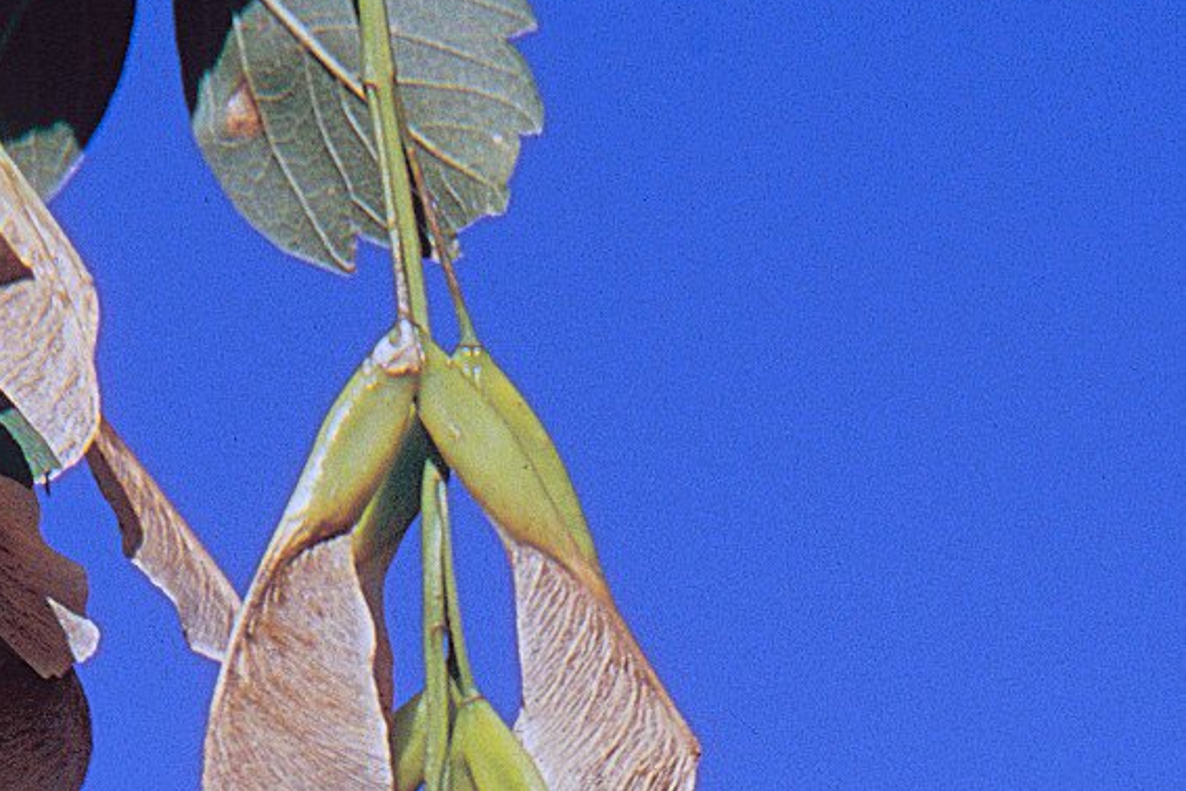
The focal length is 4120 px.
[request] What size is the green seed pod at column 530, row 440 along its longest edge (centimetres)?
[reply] around 1.4 cm
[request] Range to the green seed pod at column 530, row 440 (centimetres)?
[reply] around 23.2 cm
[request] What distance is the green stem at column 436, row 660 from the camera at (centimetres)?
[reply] around 22.5 cm
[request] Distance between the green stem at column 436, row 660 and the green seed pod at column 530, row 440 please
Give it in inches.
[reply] around 0.6 in
